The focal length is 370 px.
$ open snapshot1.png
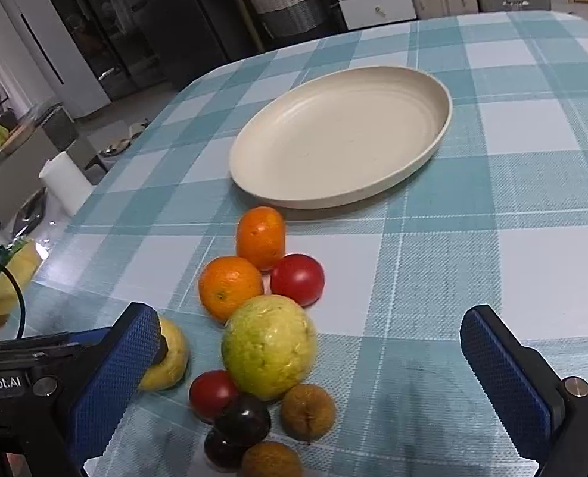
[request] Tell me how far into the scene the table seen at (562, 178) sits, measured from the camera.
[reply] 223 millimetres
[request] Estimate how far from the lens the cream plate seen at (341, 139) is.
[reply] 354 millimetres
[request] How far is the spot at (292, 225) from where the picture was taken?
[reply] 300 millimetres
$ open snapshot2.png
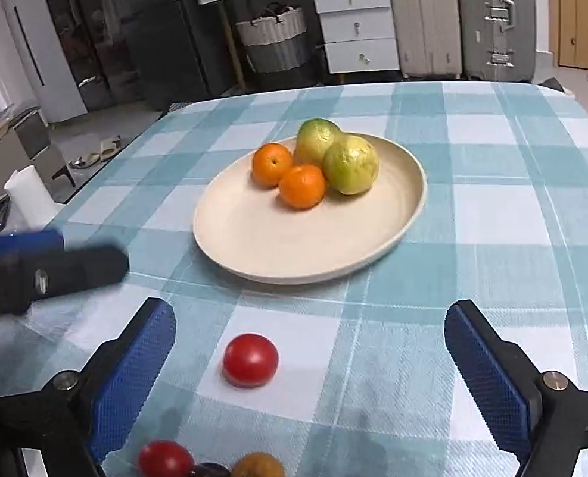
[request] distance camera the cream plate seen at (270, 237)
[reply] 334 millimetres
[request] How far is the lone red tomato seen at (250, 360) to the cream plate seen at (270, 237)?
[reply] 138 millimetres
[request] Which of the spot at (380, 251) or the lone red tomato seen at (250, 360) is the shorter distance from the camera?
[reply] the lone red tomato seen at (250, 360)
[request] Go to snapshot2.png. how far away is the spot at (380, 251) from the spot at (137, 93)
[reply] 2959 millimetres
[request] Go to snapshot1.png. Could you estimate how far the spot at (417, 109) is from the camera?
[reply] 329 millimetres
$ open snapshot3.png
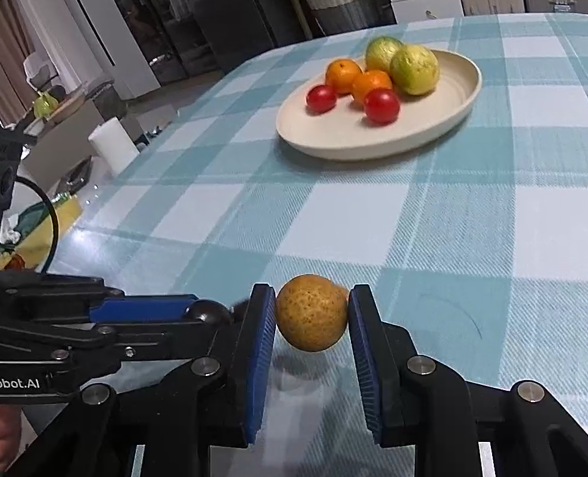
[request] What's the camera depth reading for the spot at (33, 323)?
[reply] 133 millimetres
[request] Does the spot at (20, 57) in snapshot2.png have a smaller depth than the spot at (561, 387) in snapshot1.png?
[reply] no
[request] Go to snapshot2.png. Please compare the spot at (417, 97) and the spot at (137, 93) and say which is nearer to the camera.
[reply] the spot at (417, 97)
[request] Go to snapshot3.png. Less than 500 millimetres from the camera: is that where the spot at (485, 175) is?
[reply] yes
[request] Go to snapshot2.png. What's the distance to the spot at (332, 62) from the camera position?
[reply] 1923 millimetres
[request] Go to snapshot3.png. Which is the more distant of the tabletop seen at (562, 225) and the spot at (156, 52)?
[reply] the spot at (156, 52)
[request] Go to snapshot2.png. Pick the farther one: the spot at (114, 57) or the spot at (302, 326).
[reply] the spot at (114, 57)
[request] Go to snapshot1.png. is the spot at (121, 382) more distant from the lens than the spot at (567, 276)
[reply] no
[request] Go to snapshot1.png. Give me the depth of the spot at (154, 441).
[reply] 212 millimetres
